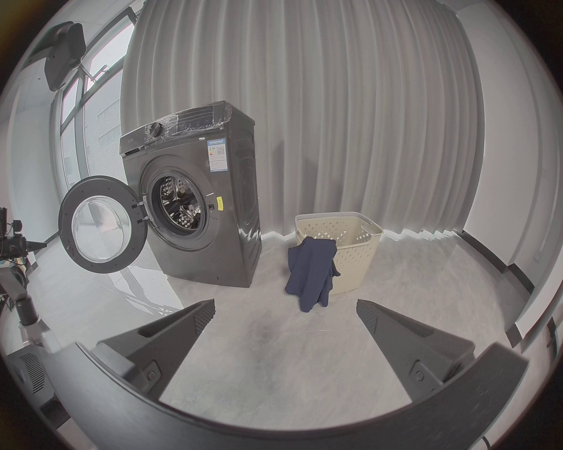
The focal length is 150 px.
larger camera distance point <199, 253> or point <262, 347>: Point <199, 253>
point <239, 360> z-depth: 0.441 metres
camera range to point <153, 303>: 0.619 metres
